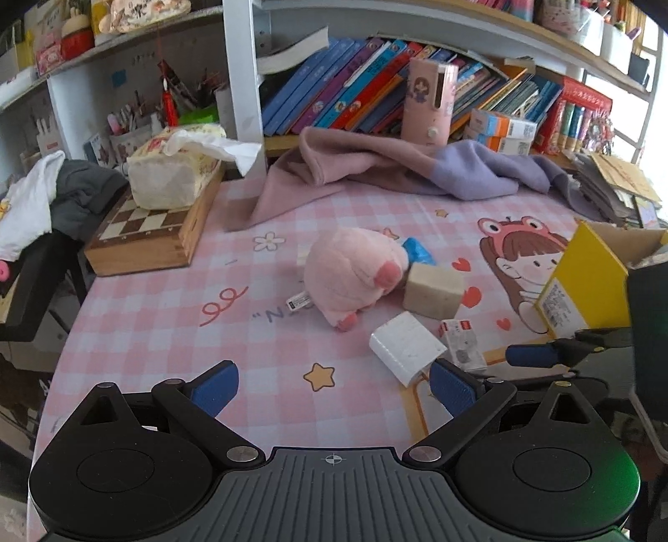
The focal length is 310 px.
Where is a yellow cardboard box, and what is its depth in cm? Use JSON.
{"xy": [583, 294], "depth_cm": 22.5}
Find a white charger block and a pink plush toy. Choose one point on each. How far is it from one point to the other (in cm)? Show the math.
White charger block: pixel (407, 347), depth ≈ 24.1 cm
Pink plush toy: pixel (353, 266), depth ≈ 23.9 cm
Gap across the image ≈ 7.7 cm
Depth gap = 24.1 - 23.9 = 0.2 cm
Straight-line distance = √(gap across the image² + depth gap²) = √(7.7² + 0.2²) = 7.7 cm
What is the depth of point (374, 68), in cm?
44.9
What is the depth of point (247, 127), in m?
0.43
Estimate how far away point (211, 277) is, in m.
0.33
